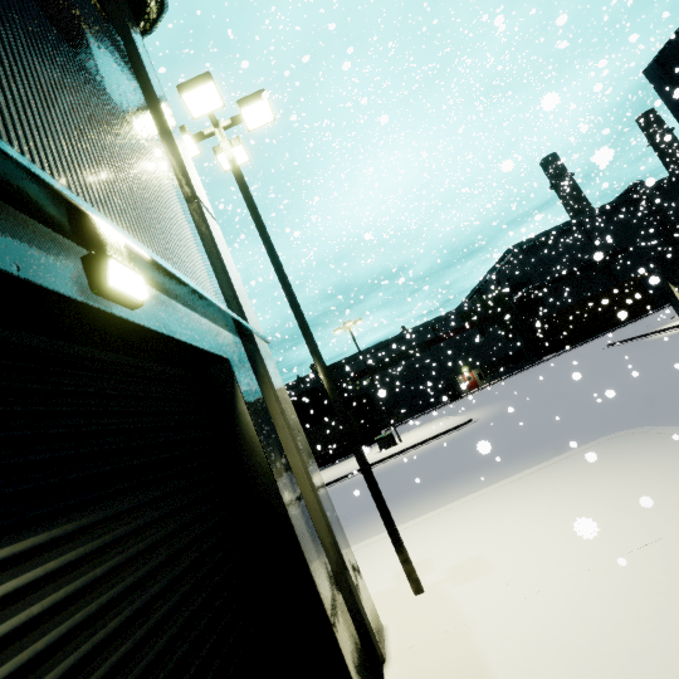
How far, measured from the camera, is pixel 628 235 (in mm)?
56560

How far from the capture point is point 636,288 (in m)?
55.2

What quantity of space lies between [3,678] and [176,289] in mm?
2951

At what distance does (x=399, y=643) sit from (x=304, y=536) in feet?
7.48

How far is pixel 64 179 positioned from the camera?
288 centimetres

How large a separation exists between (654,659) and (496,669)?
4.91ft

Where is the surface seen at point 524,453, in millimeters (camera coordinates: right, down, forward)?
(6157, 3800, 13569)

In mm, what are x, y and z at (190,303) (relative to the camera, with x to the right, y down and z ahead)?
(-1592, -380, 4238)

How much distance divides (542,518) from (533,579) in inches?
79.8

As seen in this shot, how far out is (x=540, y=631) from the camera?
15.3ft

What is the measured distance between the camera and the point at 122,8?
7607mm

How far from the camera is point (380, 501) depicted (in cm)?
698

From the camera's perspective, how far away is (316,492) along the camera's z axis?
18.8 ft

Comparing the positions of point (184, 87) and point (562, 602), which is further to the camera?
point (184, 87)

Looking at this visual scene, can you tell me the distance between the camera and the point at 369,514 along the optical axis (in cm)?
1438

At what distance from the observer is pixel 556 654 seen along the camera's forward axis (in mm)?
4240

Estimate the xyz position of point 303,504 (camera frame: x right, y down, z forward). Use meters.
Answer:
(-0.51, 2.29, 5.55)

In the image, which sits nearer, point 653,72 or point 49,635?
point 49,635

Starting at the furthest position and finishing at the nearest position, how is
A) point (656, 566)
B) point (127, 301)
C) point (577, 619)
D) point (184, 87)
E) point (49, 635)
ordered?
point (184, 87) > point (656, 566) > point (577, 619) > point (127, 301) > point (49, 635)

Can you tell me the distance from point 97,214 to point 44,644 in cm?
228

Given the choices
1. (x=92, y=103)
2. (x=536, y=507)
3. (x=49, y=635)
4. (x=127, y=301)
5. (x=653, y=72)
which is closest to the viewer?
(x=49, y=635)

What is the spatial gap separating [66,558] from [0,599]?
0.37 m

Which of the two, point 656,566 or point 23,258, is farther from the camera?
point 656,566
